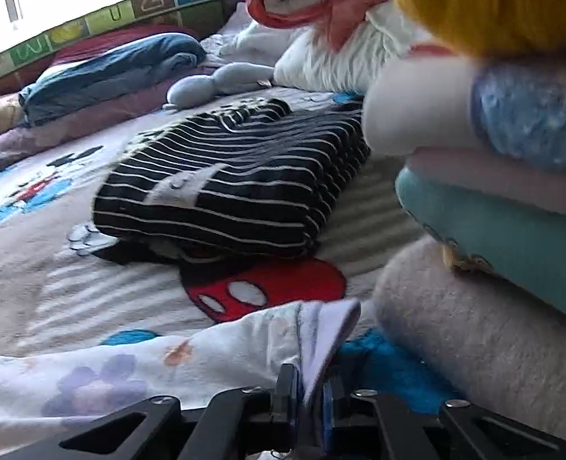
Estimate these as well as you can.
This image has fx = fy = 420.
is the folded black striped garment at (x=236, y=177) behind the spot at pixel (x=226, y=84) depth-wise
no
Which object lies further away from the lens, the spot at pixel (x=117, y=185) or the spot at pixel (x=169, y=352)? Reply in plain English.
Measured from the camera, the farther of the spot at pixel (x=117, y=185) and the spot at pixel (x=169, y=352) is the spot at pixel (x=117, y=185).
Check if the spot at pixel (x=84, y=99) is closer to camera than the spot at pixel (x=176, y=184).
no
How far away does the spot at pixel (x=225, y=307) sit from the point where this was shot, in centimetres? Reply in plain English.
The distance between the lens and the spot at pixel (x=225, y=307) is 19.8cm.
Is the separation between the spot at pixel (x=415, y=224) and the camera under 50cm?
yes
